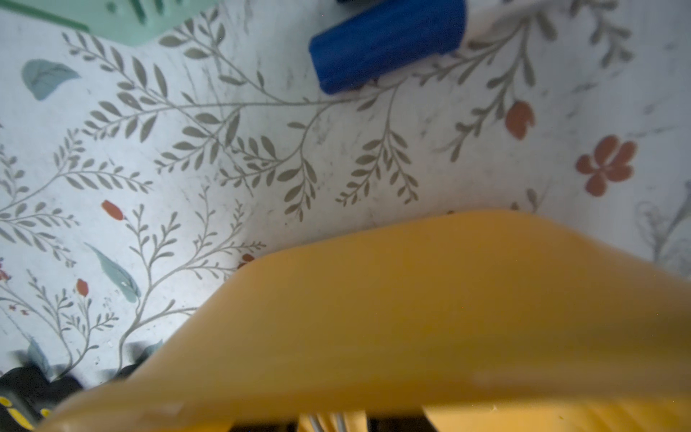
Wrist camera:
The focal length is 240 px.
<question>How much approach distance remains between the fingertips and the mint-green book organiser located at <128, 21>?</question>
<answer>Approximately 2.1 centimeters</answer>
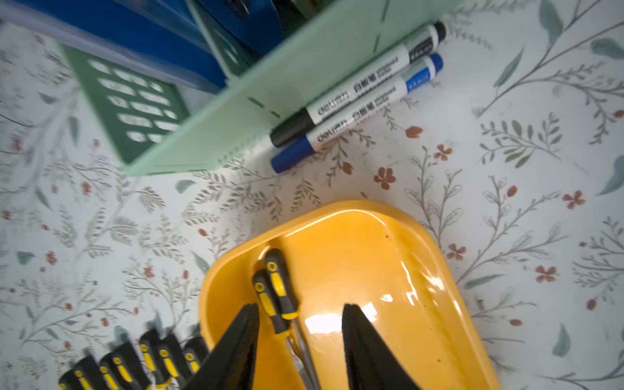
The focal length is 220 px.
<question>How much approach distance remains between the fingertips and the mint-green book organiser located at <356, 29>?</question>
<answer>Approximately 7.4 centimeters</answer>
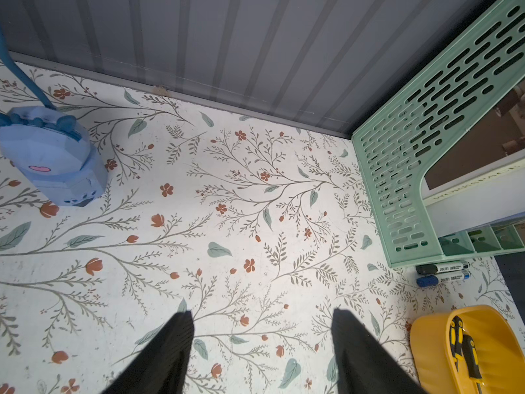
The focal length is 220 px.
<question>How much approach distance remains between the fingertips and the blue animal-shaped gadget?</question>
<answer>Approximately 10.4 centimeters</answer>
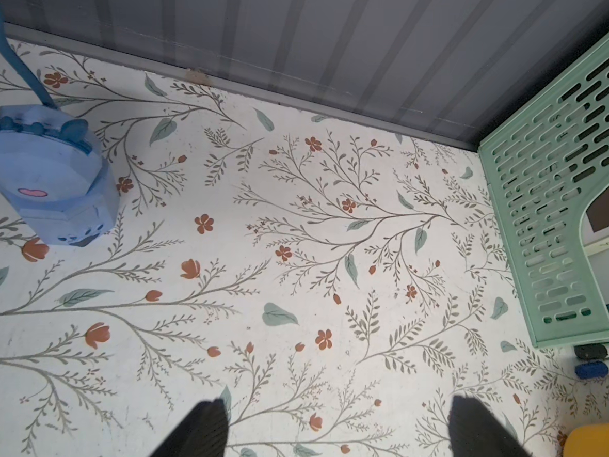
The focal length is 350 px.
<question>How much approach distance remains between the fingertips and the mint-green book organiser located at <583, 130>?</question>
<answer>Approximately 29.0 centimeters</answer>
